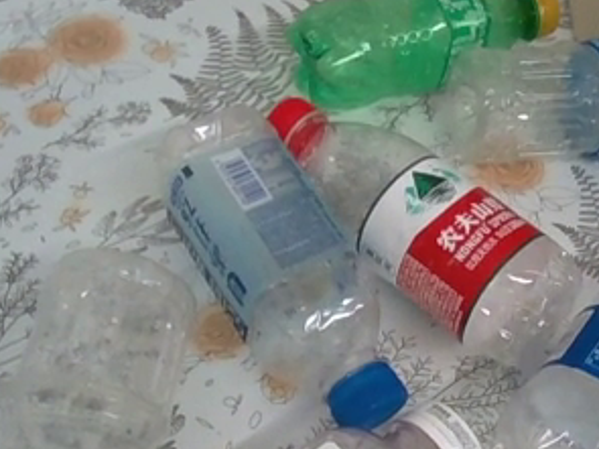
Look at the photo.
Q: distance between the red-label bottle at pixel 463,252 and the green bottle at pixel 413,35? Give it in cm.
It's about 14.7 cm.

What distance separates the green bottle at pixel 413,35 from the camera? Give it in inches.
It's 16.9 in away.

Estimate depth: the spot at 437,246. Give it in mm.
Maybe 340 mm.

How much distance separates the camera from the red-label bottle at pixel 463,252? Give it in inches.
Looks like 13.2 in.

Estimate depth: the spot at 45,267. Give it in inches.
Around 15.6 in.

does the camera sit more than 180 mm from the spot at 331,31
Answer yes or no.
yes

